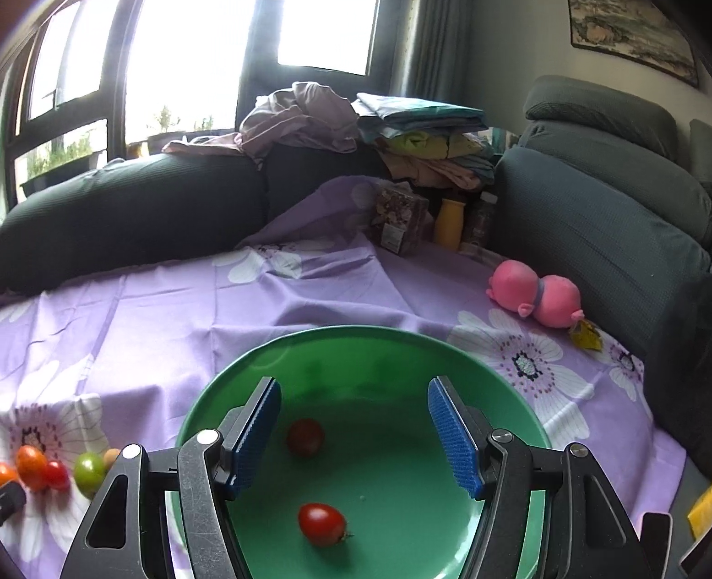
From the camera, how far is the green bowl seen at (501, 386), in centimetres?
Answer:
16.0 centimetres
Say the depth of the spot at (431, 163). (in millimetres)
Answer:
592 millimetres
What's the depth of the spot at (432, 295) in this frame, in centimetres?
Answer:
42.0 centimetres
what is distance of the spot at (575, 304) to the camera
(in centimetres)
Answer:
35.7 centimetres
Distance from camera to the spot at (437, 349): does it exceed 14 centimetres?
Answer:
yes
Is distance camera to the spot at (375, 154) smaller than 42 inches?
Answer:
yes
